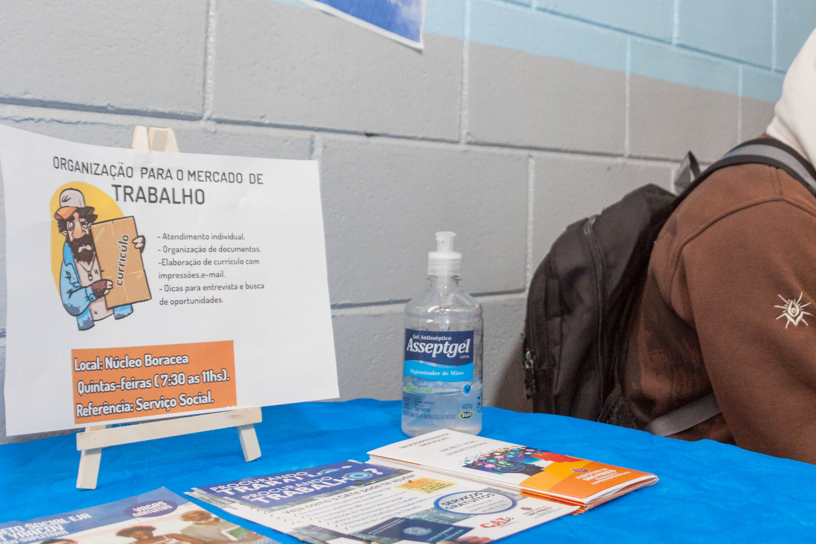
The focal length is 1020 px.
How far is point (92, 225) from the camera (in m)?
0.737
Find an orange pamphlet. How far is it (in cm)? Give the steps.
Pixel: (514, 466)
Opposite edges: (372, 451), (654, 482)
Span in pixels = sqrt((654 - 372)^2 + (482 - 451)^2) = 284 px
Physical span: about 21.2 cm
Distance from the camera = focal length * physical span / span in pixels = 1020 * 21.2 / 284 = 76.1 cm
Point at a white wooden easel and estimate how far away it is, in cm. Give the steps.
Pixel: (171, 426)
Opposite edges: (158, 436), (166, 127)
Span in pixels = sqrt((166 - 158)^2 + (436 - 127)^2) = 309 px
Physical span: about 22.5 cm
Distance from the camera = focal length * physical span / span in pixels = 1020 * 22.5 / 309 = 74.3 cm
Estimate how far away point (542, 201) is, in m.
1.335
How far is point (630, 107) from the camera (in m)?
1.480
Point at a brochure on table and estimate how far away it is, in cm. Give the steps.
Pixel: (381, 510)
Opposite edges: (188, 494), (574, 510)
Span in pixels = sqrt((574 - 188)^2 + (510 - 494)^2) = 386 px
Physical span: about 25.4 cm
Distance from the camera = focal length * physical span / span in pixels = 1020 * 25.4 / 386 = 67.1 cm
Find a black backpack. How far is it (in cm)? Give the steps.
Pixel: (612, 292)
Opposite edges: (525, 391), (786, 146)
Span in pixels = sqrt((786 - 525)^2 + (391 - 146)^2) = 358 px
Physical span: about 37.8 cm
Distance from the camera = focal length * physical span / span in pixels = 1020 * 37.8 / 358 = 107.7 cm
